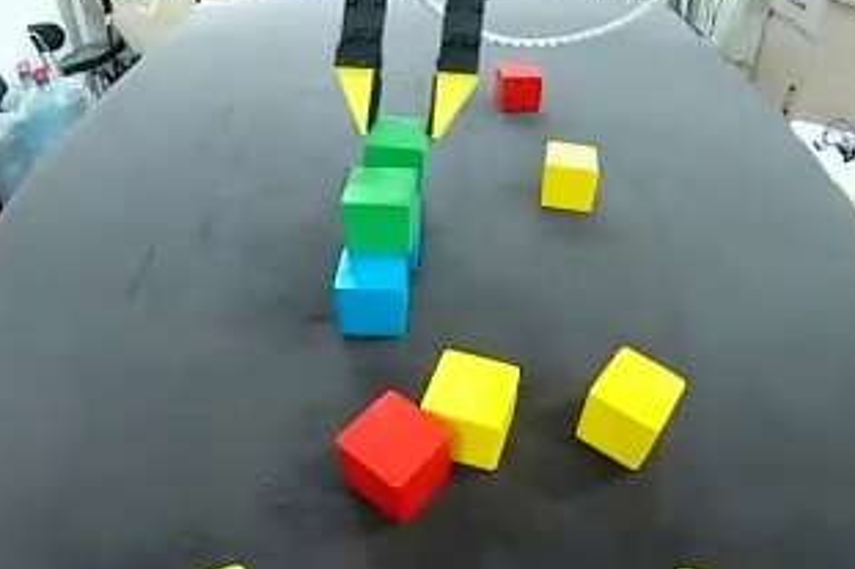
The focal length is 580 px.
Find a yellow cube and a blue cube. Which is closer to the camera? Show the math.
Yellow cube: pixel (636, 394), depth ~ 21.2 cm
Blue cube: pixel (372, 292), depth ~ 24.8 cm
Depths: 21.2 < 24.8
Closer to the camera: yellow cube
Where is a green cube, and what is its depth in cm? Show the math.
Position in the image: (380, 204)
Edge pixels: (342, 210), (419, 210)
Span in pixels = 419 - 342 = 77 px
Actual span ~ 3.3 cm
Distance = focal length * actual span / span in pixels = 580 * 3.3 / 77 = 24.9 cm
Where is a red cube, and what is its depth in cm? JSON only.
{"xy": [397, 452], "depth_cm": 19.6}
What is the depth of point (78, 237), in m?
0.32
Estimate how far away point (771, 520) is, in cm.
20.8
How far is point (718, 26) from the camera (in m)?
2.03
